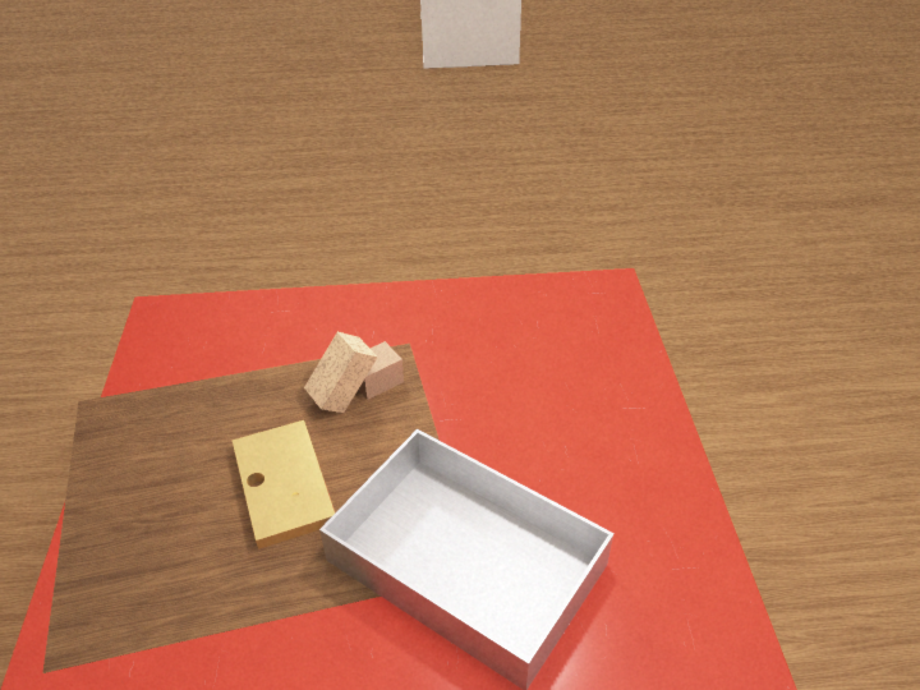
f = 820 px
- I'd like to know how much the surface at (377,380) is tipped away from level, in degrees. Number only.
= 89
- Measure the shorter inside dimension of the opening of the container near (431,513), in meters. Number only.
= 0.19
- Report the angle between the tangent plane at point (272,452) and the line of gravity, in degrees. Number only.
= 90
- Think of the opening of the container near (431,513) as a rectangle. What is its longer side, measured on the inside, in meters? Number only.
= 0.29
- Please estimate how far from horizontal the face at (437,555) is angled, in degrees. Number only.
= 0
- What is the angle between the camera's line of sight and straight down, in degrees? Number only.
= 47
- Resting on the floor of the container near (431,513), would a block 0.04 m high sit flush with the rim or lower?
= yes
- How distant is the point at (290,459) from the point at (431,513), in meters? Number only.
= 0.21
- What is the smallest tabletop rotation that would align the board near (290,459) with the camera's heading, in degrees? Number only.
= 21
